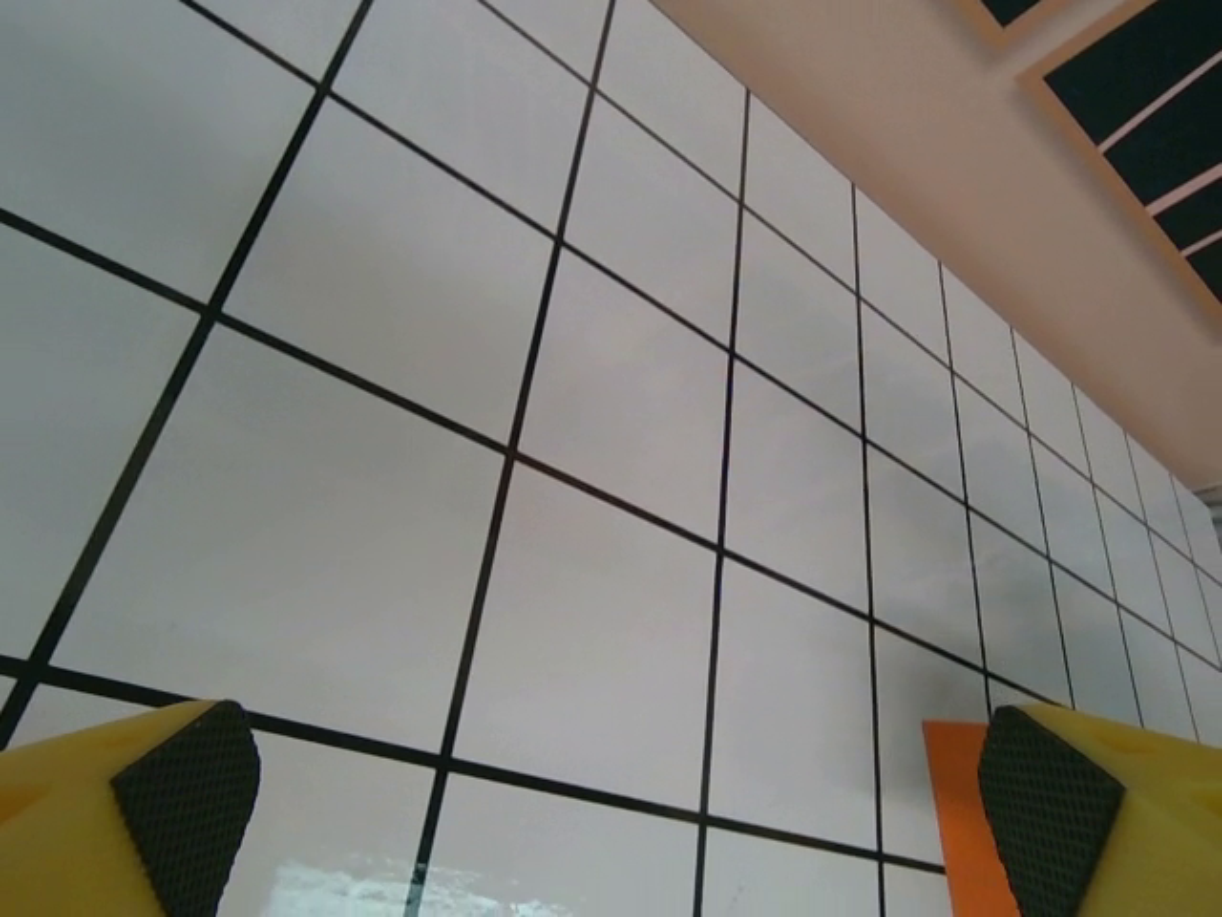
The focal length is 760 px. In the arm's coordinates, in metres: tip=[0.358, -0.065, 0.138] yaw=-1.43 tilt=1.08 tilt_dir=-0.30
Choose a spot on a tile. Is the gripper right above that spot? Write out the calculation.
Tile: at (308, 516)
Spot straight below the gripper: (289, 783)
Error right in the image ≈ -0.008 m, ignoring height (the point only appears right of the landing spot because of the viewpoint)
Error up in the image ≈ 0.068 m
Image right, in the arm's axes = (cos(yaw), sin(yaw)) = (cos(-1.43), sin(-1.43)) = (0.140, -0.990)
Image up, in the arm's axes = (-sin(yaw), cos(yaw)) = (0.990, 0.140)
Move = error right × image right + error up × image up = -0.008 × (0.140, -0.990) + 0.068 × (0.990, 0.140) = (0.066, 0.017) m
New position = tip + move = (0.358, -0.065) + (0.066, 0.017) = (0.424, -0.048) m
Distance to move = √(0.066² + 0.017²) = 0.068 m
Lined up (within 0.02 m)? 0.068 ≥ 0.02, so no
